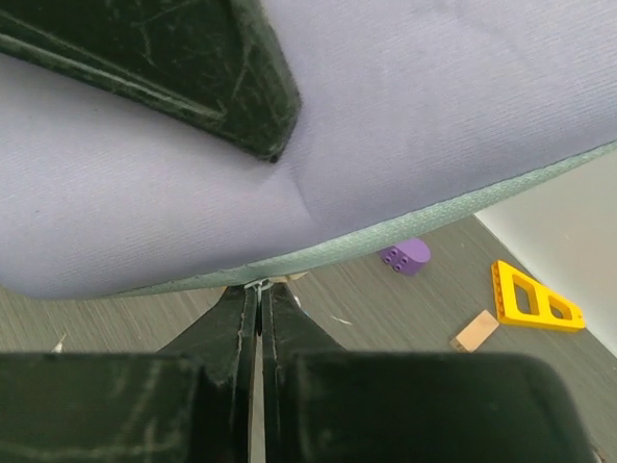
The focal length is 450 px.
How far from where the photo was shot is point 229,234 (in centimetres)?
9.6

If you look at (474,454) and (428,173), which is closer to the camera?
(474,454)

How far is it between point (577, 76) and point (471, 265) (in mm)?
607

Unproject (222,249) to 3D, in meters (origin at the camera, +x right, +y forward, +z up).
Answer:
(-0.019, 0.097, -0.004)

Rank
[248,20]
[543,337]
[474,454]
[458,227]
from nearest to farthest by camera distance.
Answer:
[474,454] < [248,20] < [543,337] < [458,227]

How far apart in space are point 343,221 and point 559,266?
682 millimetres

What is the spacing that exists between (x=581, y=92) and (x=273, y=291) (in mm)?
79

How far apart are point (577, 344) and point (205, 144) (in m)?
0.674

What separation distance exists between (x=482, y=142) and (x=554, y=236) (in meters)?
0.668

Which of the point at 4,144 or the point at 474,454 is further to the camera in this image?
the point at 4,144

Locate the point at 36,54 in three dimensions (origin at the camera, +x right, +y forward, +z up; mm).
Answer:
(-50, 77, 32)

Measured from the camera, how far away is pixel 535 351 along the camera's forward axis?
594 mm

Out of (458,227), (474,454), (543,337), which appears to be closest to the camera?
(474,454)

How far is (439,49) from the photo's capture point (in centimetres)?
8.1

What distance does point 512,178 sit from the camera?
0.091 metres

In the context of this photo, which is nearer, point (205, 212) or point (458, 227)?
point (205, 212)

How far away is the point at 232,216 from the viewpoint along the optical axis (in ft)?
0.311

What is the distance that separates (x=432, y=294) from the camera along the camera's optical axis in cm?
59.0

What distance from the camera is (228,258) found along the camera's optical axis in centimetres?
9.9

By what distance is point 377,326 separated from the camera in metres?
0.529

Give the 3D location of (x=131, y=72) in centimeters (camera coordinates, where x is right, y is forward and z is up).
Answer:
(-3.3, 8.1, 3.0)

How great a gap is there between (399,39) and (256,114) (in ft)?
0.096

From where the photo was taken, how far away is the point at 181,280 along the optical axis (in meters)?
0.103
